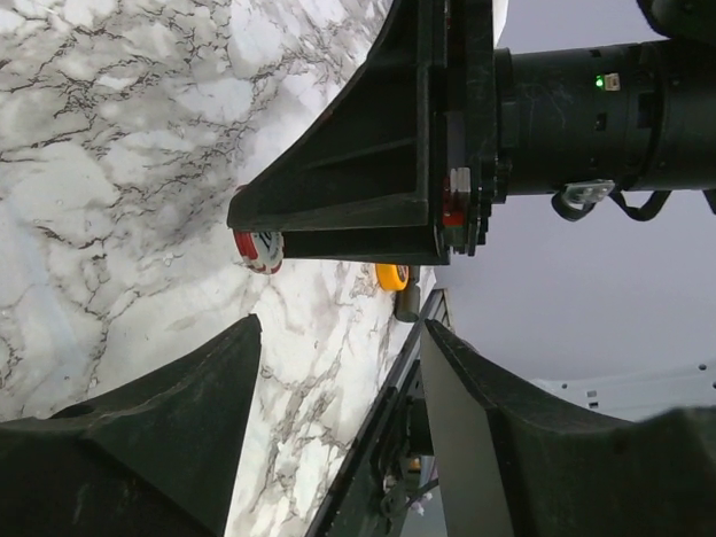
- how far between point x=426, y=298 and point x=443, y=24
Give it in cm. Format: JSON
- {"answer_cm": 54.1}
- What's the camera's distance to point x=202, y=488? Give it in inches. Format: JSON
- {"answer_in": 3.7}
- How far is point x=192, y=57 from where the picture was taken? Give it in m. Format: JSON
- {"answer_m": 0.250}
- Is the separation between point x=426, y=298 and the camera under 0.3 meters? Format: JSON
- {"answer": false}
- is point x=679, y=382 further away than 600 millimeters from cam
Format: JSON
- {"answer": false}
